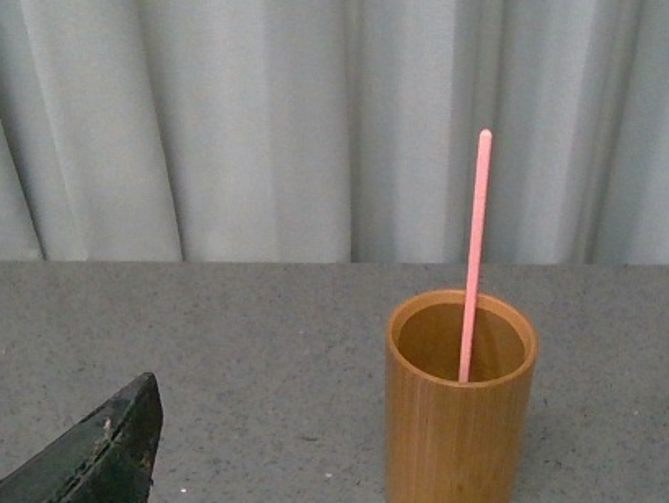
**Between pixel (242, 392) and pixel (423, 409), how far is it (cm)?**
approx. 20.6 cm

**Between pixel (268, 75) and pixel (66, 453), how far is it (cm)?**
approx. 50.5 cm

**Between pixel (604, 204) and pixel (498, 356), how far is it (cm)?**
approx. 35.8 cm

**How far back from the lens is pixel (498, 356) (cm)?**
approx. 38.5 cm

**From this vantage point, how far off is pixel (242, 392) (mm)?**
approx. 504 mm

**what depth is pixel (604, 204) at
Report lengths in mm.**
approx. 670 mm

